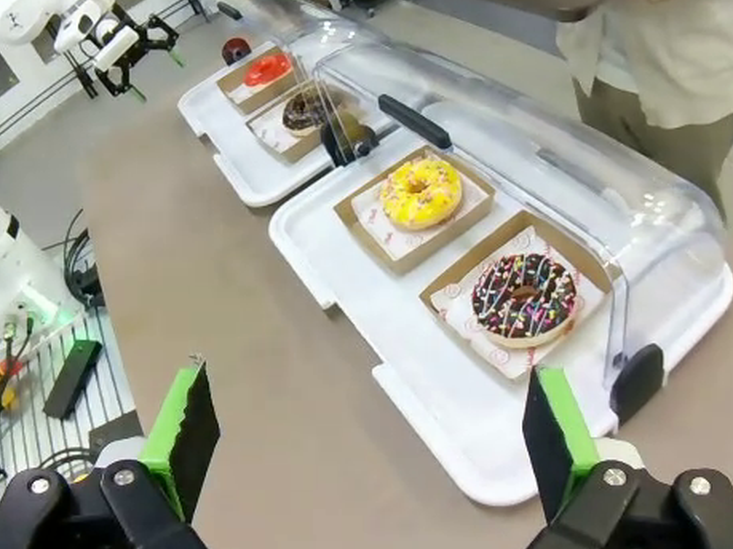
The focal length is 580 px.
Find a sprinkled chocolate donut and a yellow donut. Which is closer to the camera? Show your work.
Sprinkled chocolate donut: pixel (524, 297), depth: about 48.8 cm
Yellow donut: pixel (422, 193), depth: about 63.3 cm
Comparison: 48.8 < 63.3
Closer to the camera: sprinkled chocolate donut
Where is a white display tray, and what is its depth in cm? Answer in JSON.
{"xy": [457, 401], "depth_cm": 47.8}
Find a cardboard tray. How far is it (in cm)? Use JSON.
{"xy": [454, 229], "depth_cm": 59.9}
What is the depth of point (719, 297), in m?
0.421
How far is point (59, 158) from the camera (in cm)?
320.5
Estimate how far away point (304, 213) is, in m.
0.708
